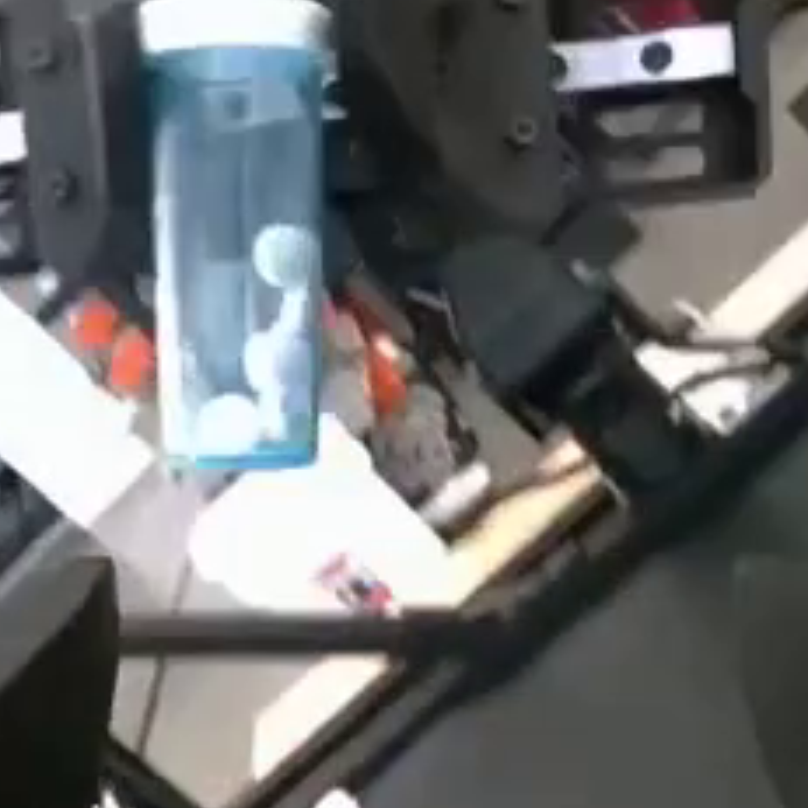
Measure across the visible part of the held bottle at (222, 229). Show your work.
Physical size ~ 2.3 cm
Edges: (152, 229), (323, 229)
Apparent size = 323 - 152 = 171 px
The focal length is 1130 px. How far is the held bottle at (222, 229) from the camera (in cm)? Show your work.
Depth = focal length * physical size / apparent size = 1130 * 2.3 / 171 = 15.2 cm
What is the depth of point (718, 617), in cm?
53.1
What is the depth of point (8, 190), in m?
0.249
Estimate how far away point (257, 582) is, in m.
2.493
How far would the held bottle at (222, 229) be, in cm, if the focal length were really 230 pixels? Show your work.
Depth = focal length * physical size / apparent size = 230 * 2.3 / 171 = 3.1 cm
